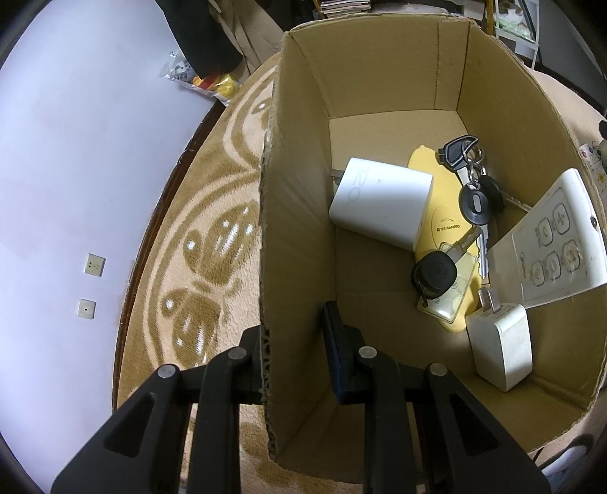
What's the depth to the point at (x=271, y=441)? 6.1 centimeters
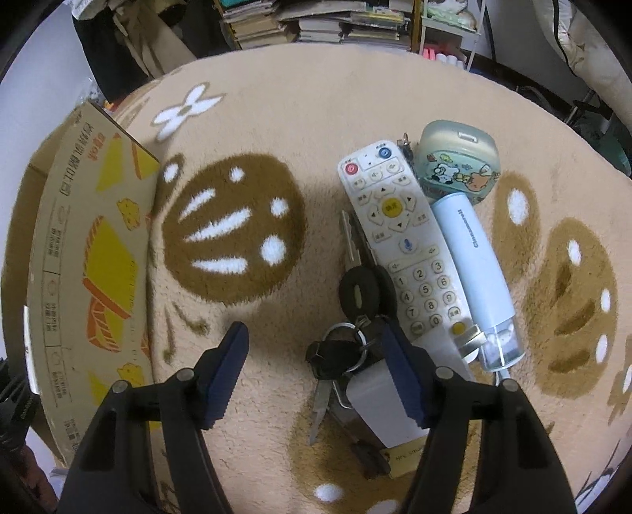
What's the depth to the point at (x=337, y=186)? 15.8 centimeters
